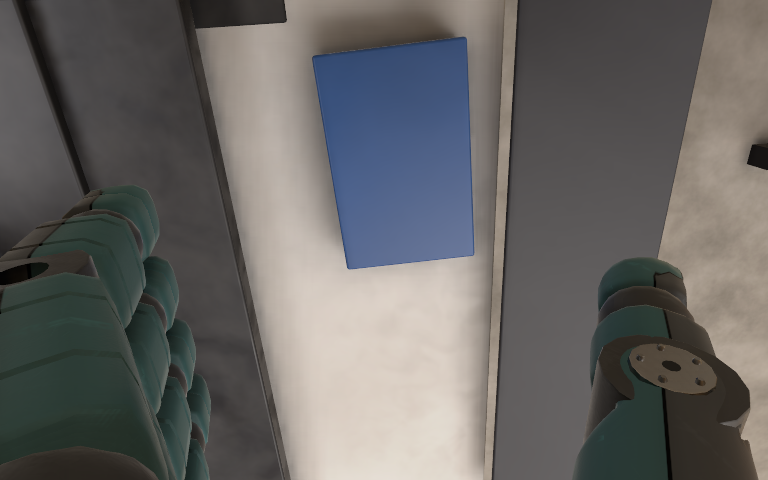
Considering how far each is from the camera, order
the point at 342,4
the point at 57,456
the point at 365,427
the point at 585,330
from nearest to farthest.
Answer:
the point at 57,456 → the point at 342,4 → the point at 585,330 → the point at 365,427

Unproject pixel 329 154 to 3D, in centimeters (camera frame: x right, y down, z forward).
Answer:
(-3.4, -5.4, 27.1)

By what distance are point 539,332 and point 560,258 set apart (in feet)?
0.207

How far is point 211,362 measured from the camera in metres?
0.342

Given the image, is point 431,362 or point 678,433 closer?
point 678,433

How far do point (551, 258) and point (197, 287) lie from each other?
0.255 m

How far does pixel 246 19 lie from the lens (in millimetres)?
266

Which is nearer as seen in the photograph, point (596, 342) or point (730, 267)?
point (596, 342)

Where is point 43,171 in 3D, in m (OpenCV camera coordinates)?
(-0.214, -0.043, 0.272)

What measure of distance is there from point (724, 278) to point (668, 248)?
0.207 m

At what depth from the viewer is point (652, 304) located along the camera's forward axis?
0.137 meters

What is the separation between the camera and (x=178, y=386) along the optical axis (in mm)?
143

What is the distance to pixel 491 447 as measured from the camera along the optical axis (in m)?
1.464

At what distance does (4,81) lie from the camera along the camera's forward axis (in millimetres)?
251

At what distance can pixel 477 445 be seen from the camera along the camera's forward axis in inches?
16.35

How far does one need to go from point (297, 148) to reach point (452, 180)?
0.357 ft

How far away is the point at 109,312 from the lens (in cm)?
7.5

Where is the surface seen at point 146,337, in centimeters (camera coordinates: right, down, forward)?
(-6.6, 2.7, 12.0)

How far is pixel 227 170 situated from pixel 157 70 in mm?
74

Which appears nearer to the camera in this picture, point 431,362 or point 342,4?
point 342,4

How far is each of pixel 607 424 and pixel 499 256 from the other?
1.112 meters

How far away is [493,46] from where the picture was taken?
27.6cm

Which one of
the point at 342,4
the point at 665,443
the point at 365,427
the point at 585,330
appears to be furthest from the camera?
the point at 365,427
